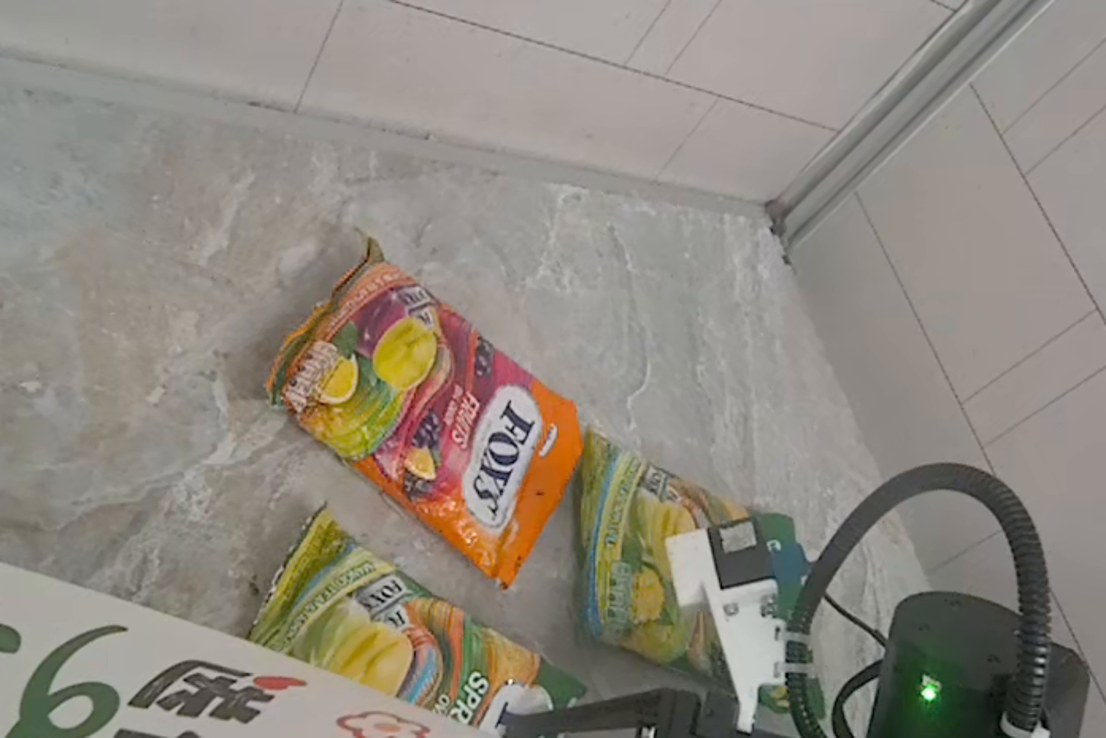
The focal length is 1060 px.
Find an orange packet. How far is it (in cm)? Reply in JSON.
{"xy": [392, 381], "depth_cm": 56.2}
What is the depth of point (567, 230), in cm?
74.2
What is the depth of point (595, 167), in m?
0.827
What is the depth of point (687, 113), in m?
0.816
